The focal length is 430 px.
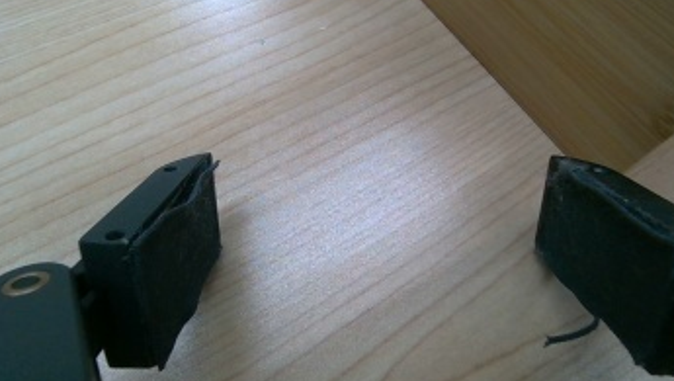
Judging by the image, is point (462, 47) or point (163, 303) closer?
point (163, 303)

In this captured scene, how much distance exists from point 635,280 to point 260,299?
0.072m

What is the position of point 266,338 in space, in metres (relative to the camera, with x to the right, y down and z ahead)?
(-0.015, 0.033, 0.094)

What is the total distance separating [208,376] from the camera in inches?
3.60

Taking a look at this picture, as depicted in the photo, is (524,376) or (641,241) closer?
(641,241)

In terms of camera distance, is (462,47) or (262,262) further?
(462,47)

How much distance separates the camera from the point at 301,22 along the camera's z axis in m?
0.133

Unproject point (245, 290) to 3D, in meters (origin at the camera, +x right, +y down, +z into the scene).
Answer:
(-0.021, 0.023, 0.099)

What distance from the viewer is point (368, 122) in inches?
4.63

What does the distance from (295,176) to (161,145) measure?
3.8 cm

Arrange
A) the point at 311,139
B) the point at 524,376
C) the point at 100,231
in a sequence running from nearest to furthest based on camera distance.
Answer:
the point at 100,231 < the point at 524,376 < the point at 311,139

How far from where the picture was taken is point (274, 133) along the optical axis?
11.6 cm

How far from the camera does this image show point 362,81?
12.3 cm

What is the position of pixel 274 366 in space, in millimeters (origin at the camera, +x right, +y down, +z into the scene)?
(-13, 38, 92)

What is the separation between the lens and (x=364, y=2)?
0.449ft

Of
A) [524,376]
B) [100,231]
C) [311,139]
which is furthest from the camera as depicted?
[311,139]

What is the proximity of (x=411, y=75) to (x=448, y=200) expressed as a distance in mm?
41

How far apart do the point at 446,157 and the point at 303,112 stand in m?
0.041

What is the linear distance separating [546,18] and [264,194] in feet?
0.261

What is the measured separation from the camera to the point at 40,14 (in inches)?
5.29

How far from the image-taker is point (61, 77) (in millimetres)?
124

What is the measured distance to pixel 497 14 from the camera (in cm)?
11.0

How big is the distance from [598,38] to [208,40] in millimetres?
105
